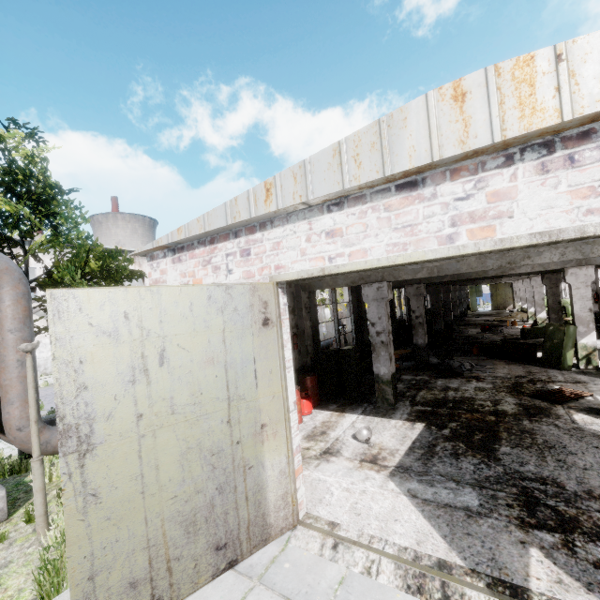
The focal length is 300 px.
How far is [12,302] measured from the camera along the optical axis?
610 centimetres

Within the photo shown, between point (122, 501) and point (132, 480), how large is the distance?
214 mm

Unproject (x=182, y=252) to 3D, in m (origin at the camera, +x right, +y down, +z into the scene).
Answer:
(-2.37, -0.95, 6.05)

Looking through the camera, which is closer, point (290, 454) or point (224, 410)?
point (224, 410)

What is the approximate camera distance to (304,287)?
1103cm

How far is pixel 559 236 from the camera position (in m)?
2.94

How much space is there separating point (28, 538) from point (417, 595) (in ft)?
20.6

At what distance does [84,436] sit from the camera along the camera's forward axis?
3.18m

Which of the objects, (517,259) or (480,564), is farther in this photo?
(517,259)

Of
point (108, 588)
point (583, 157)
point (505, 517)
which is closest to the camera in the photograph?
point (583, 157)

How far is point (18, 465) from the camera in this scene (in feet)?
24.4

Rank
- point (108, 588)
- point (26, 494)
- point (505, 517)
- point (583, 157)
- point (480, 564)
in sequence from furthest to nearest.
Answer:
point (26, 494)
point (505, 517)
point (480, 564)
point (108, 588)
point (583, 157)

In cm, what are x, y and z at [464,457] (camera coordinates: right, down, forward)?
(340, 327, 621)

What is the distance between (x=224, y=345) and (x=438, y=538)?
4070 millimetres

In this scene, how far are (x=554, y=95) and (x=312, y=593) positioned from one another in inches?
236

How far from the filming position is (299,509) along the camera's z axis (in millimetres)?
4875

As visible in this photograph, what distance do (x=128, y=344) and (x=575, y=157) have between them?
5.03 meters

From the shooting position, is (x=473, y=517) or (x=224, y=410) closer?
(x=224, y=410)

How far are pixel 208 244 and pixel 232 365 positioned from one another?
8.28 feet

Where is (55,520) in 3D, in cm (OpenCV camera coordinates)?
(-403, 364, 495)

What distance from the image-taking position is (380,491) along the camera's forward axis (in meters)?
5.38

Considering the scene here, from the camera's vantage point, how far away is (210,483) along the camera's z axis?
3.95m

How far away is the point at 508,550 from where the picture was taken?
155 inches
